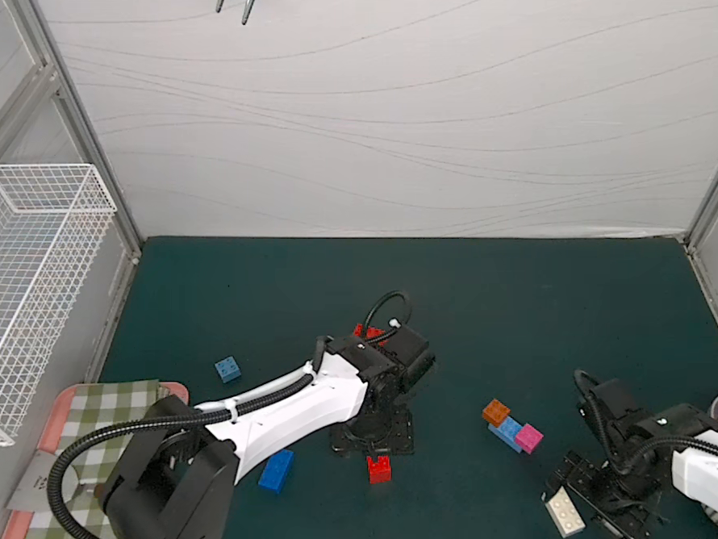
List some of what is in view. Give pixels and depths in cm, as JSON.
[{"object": "pink lego brick", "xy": [528, 437], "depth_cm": 92.0}, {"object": "orange lego brick", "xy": [494, 412], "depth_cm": 94.3}]
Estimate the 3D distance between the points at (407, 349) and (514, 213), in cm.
61.3
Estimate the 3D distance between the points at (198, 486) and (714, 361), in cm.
97.6
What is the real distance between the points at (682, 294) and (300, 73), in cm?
84.1
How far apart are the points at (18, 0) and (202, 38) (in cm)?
25.4
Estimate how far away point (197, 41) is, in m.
0.939
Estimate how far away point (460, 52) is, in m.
0.949
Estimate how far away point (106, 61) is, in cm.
95.9
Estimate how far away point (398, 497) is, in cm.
88.3
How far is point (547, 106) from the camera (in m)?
1.051
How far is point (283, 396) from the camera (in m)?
0.550
